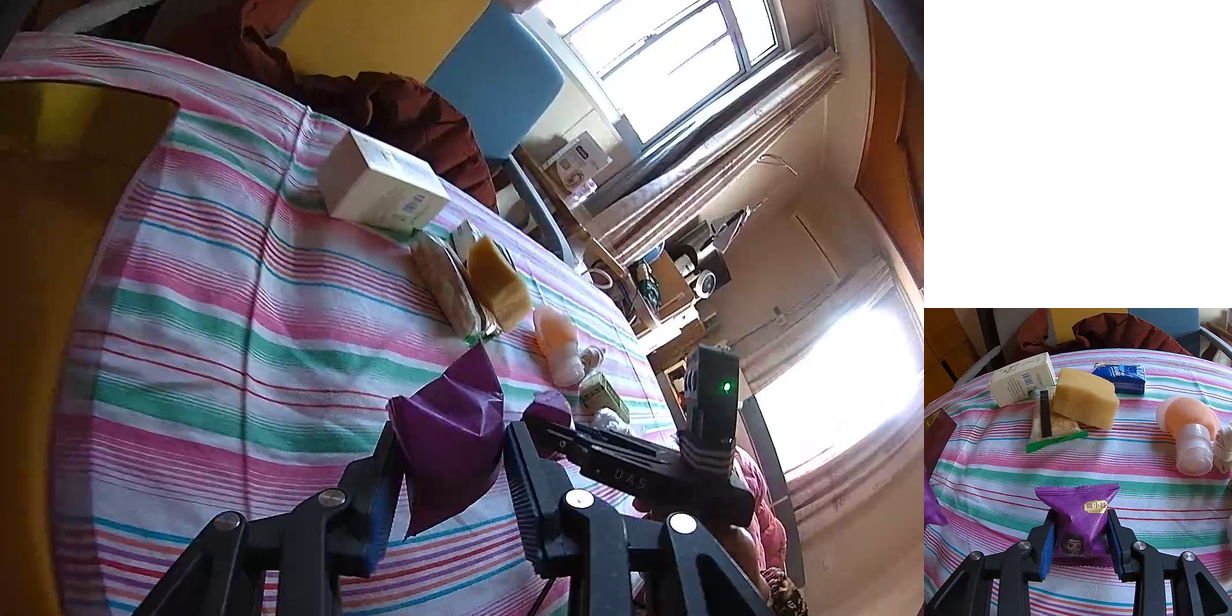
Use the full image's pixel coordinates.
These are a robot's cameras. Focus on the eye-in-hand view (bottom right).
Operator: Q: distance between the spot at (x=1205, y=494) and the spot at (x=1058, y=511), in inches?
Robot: ~5.1 inches
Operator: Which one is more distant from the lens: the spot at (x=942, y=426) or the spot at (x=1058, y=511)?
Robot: the spot at (x=942, y=426)
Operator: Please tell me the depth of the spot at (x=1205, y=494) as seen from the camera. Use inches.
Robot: ~4.5 inches
